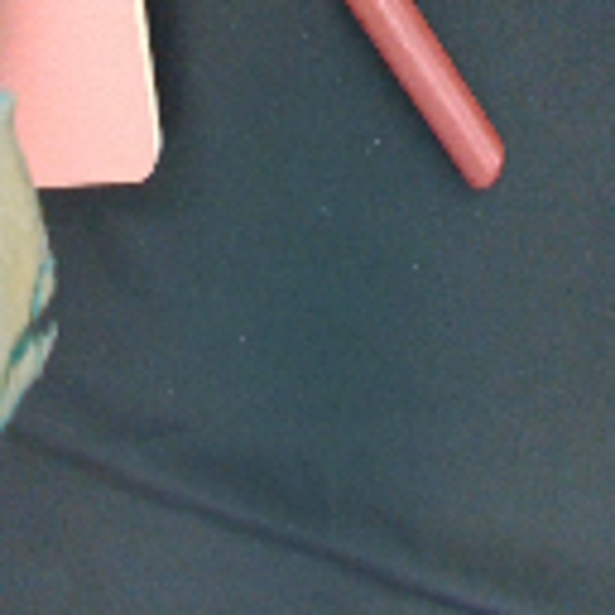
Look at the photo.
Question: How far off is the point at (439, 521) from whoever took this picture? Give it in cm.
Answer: Around 37.2 centimeters.

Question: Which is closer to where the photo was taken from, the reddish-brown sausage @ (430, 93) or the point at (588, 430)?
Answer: Closer: the reddish-brown sausage @ (430, 93)

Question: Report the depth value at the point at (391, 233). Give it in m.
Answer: 0.304 meters.

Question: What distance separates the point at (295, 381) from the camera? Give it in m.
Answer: Close to 0.334 meters.

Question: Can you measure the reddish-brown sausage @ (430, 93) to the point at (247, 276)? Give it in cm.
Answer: Around 11.5 centimeters.

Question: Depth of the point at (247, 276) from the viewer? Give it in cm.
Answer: About 31.0 centimeters from the camera.

